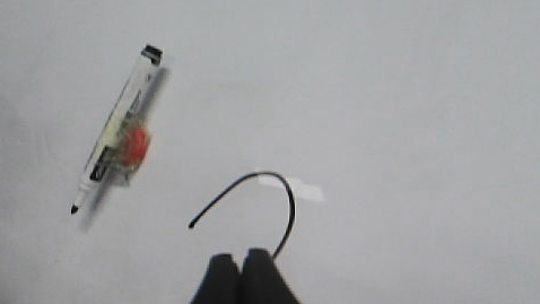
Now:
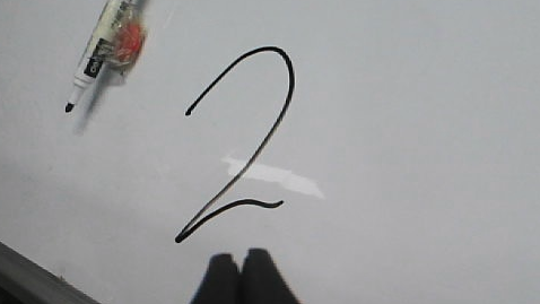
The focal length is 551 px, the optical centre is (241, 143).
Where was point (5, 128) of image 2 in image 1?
[11, 213]
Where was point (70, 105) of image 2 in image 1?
[75, 207]
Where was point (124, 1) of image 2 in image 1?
[129, 111]
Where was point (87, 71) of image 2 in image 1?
[92, 177]
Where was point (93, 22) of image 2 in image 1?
[98, 117]
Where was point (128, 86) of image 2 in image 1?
[132, 189]
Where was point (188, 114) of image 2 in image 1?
[190, 227]
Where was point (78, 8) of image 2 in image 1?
[84, 101]
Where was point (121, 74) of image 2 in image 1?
[125, 177]
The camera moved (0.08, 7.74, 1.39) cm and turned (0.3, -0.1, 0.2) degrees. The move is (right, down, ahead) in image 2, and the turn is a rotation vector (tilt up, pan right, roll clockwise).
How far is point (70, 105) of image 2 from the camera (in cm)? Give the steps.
Match in image 1: (75, 207)
Lens distortion: small
Corrected for the turn = (75, 207) rotated by (-0.3, 0.1, -0.2) degrees = (76, 210)
Parallax in y = 210 - 105 = 105 px
Pixels from centre = 210 - 143 = 67 px
Depth = (focal length * move down - pixels from centre * move ahead) / parallax = (551 * 7.74 - 67 * 1.39) / 105 = (4264.74 - 93.13) / 105 = 4171.61 / 105 = 39.7 cm
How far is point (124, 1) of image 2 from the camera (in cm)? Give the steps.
Match in image 1: (129, 111)
Lens distortion: small
Corrected for the turn = (129, 111) rotated by (-0.3, 0.1, -0.2) degrees = (130, 114)
Parallax in y = 114 - 1 = 113 px
Pixels from centre = 114 - 143 = -29 px
Depth = (focal length * move down - pixels from centre * move ahead) / parallax = (551 * 7.74 - (-29) * 1.39) / 113 = (4264.74 - (-40.31)) / 113 = 4305.05 / 113 = 38.1 cm
